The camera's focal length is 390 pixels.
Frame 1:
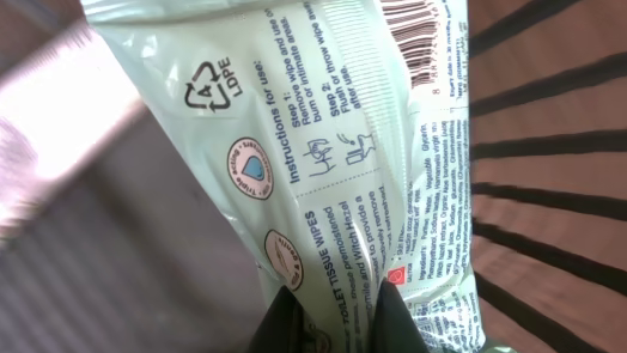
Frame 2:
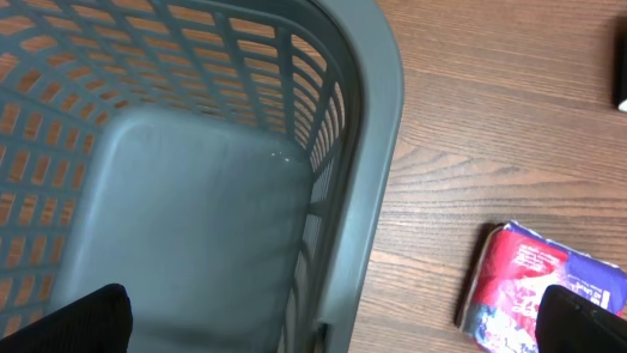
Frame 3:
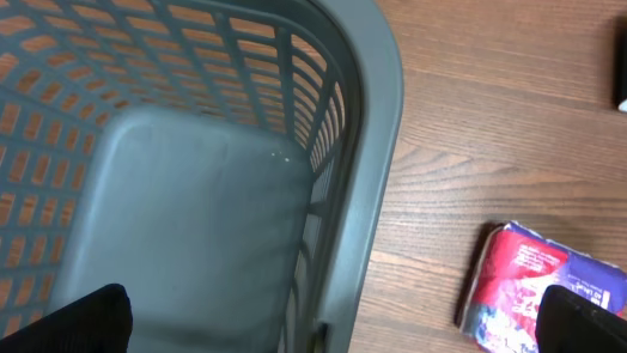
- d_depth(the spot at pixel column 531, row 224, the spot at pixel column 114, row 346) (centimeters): 33.1
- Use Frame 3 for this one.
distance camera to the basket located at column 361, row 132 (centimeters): 14.9
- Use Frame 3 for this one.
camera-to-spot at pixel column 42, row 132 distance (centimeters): 34.4
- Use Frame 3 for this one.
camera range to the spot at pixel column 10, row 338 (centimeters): 7.0
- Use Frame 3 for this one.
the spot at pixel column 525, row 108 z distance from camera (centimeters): 43.7
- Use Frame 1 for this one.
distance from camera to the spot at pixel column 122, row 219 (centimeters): 26.9
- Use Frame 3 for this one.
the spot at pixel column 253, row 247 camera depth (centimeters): 41.0
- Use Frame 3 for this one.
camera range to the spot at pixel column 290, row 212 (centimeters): 41.1
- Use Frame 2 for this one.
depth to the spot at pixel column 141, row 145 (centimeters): 42.7
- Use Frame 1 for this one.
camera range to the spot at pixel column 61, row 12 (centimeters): 21.6
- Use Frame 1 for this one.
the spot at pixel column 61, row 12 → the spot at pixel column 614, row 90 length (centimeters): 43.1
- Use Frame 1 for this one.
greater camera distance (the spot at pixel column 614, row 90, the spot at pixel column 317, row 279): spot at pixel column 614, row 90
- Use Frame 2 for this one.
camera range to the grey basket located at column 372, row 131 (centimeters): 14.8
